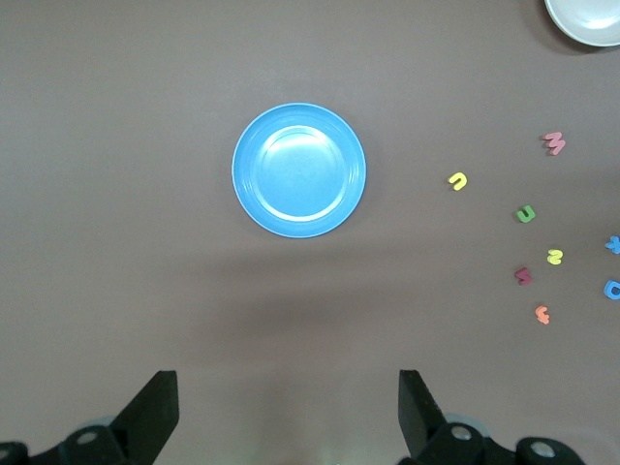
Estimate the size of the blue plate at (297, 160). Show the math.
Actual span ≈ 19.7 cm
Opposite edges: (299, 103), (299, 237)
Apparent span = 237 - 103 = 134 px
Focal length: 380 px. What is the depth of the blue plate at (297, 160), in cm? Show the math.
Depth = focal length × actual span / apparent span = 380 × 19.7 / 134 = 55.9 cm
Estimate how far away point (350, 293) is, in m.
0.62
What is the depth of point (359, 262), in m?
0.61
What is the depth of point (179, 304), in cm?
61.2
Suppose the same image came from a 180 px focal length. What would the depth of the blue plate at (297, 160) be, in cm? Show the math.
Depth = focal length × actual span / apparent span = 180 × 19.7 / 134 = 26.5 cm
